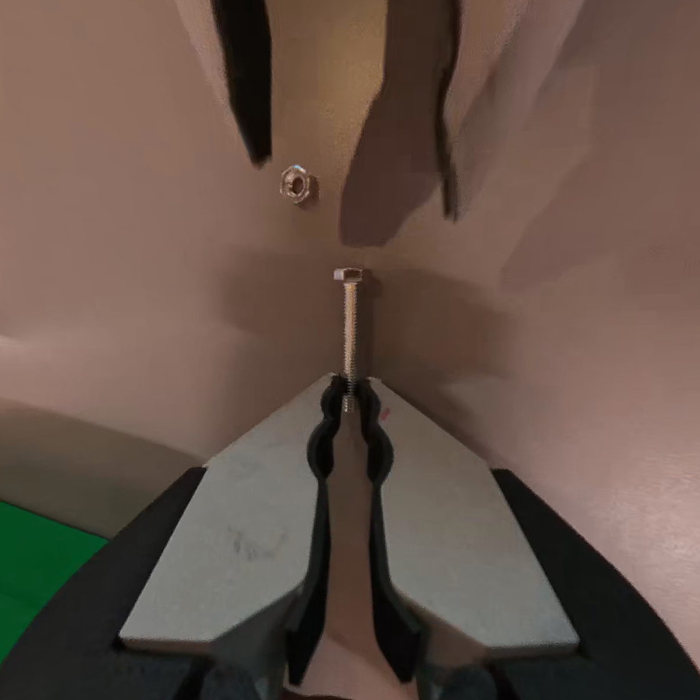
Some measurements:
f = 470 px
**Question:** I need to know: is the spot at (198, 655) nearer the camera than the spot at (59, 572) is? True or false?
**Answer:** true

**Question:** Tell me which of the spot at (109, 344) and the spot at (444, 394) is more distant from the lens.
**Answer:** the spot at (109, 344)

**Question:** Estimate depth: the spot at (158, 394).
**Answer:** 191 mm

**Question:** Give me the range from the camera to the spot at (174, 186).
**Answer:** 179 mm

**Question:** what is distance between the spot at (198, 655) and the spot at (174, 186)
**Answer:** 161 mm

